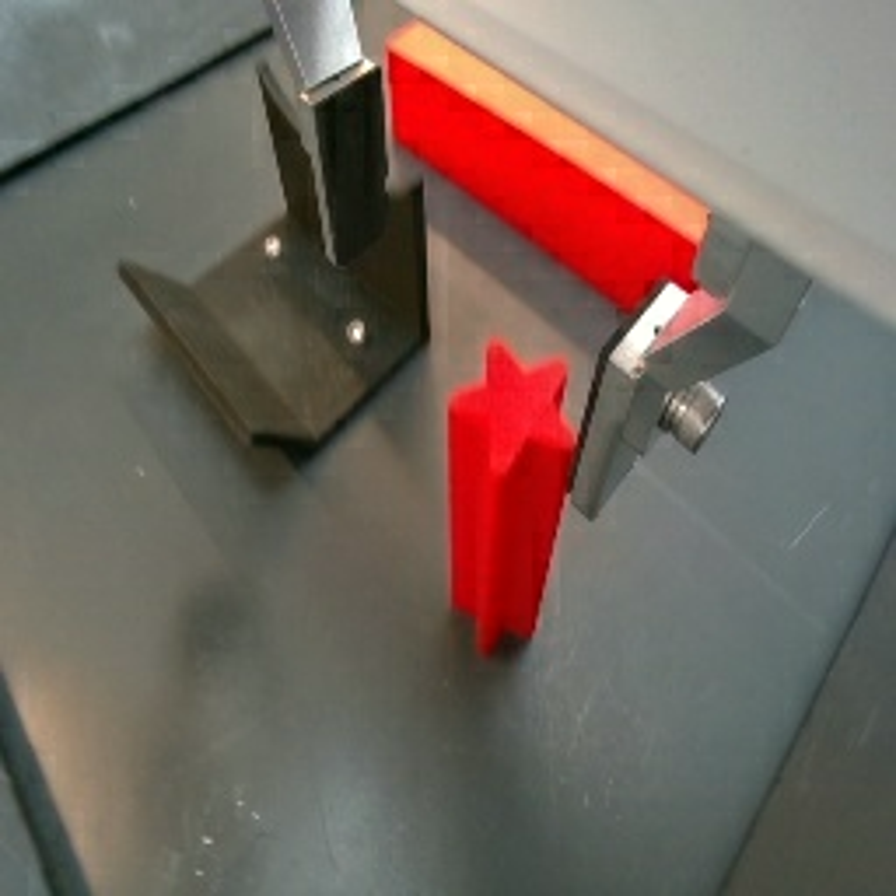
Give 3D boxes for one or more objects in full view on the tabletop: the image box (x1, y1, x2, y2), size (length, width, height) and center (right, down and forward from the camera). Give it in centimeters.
red star-shaped prism: [448, 343, 574, 654], [3.3, 3.1, 10.1], [1.8, 2.1, 18.7] cm

